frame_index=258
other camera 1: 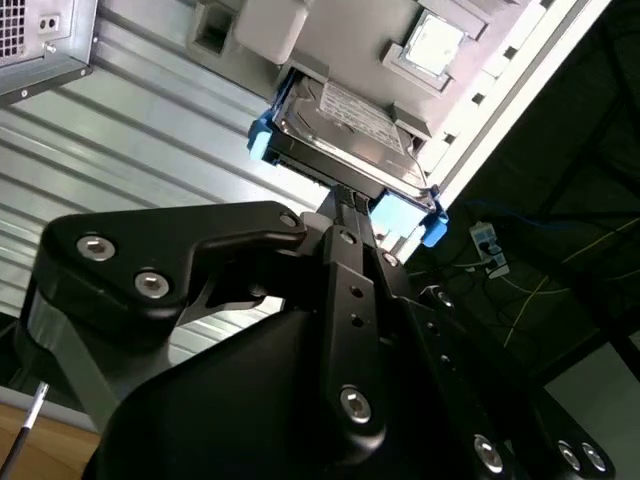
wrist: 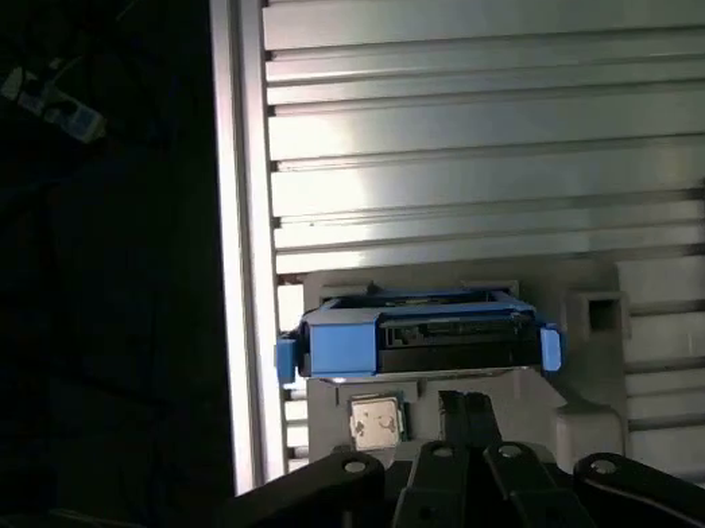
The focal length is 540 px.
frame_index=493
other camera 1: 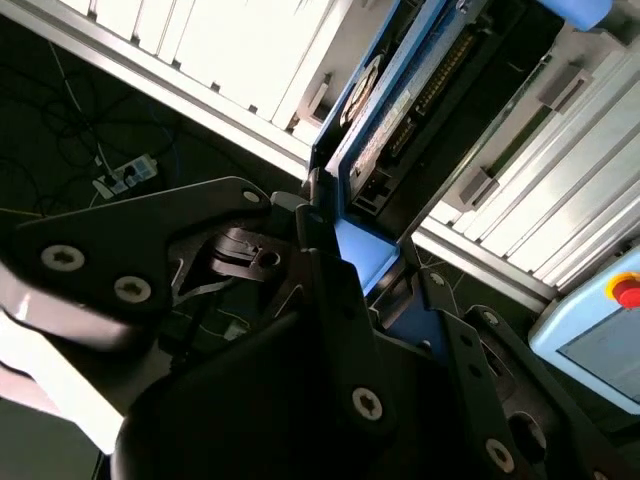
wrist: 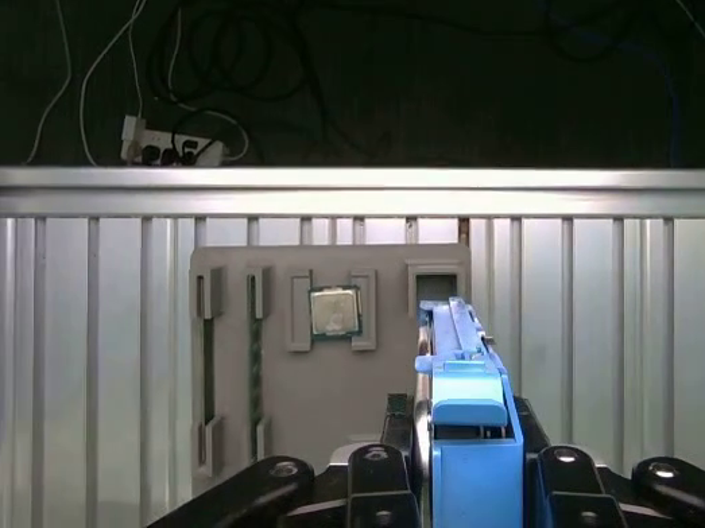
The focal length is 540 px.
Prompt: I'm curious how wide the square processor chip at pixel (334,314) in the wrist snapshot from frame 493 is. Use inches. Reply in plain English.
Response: Around 1.3 inches across.

